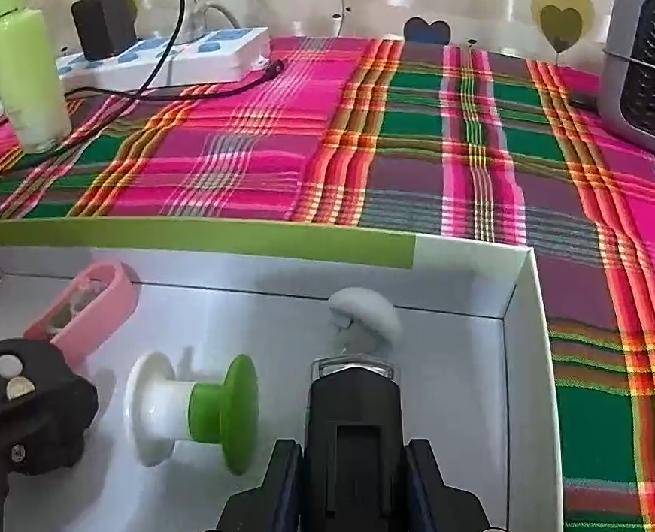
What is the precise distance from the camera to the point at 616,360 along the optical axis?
144 mm

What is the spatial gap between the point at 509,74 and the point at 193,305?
12.52 inches

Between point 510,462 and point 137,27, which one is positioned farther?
point 137,27

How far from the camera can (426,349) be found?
150 mm

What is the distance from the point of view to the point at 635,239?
193 millimetres

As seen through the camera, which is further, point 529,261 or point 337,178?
point 337,178

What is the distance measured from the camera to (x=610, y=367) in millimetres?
142

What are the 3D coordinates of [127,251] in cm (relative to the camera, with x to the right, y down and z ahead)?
(-7.7, -0.8, 16.8)

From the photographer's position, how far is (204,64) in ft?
1.079

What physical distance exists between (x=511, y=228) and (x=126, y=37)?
38.1 cm

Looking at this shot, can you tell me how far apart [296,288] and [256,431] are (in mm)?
56

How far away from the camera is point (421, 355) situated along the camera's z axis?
14.9 cm

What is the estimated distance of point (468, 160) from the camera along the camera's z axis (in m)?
0.239

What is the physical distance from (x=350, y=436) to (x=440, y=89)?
0.908 feet

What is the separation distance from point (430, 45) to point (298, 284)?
330 millimetres

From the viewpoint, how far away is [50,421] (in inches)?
4.34

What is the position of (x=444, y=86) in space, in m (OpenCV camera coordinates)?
(0.083, -0.134, 0.316)

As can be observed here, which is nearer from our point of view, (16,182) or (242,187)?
(242,187)

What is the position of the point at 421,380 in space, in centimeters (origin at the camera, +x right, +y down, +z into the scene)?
(3.0, 3.6, 14.2)

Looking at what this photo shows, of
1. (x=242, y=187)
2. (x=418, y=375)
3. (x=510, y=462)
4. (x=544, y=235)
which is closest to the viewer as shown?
(x=510, y=462)

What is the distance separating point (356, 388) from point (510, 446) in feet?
0.169

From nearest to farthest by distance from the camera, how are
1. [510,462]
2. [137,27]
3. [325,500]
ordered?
[325,500] < [510,462] < [137,27]

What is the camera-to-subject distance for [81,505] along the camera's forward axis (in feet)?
0.381
